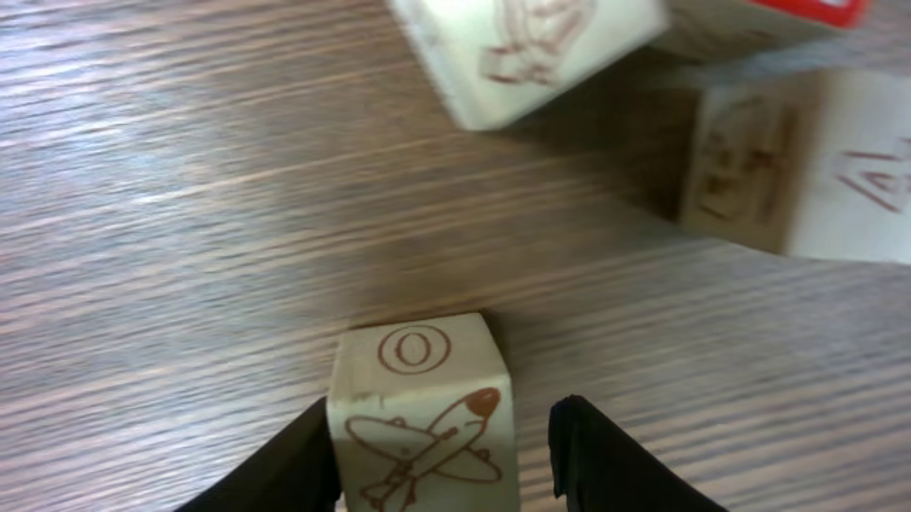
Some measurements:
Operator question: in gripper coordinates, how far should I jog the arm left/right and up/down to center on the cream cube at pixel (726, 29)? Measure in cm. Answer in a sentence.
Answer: Move the gripper 4.5 centimetres to the right and 7.3 centimetres up.
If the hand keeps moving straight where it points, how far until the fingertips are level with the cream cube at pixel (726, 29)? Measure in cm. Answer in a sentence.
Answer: The gripper's remaining advance to be level with the cream cube at pixel (726, 29) is 1.3 centimetres.
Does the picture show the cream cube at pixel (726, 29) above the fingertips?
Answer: Yes.
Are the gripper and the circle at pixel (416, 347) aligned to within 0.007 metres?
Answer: no
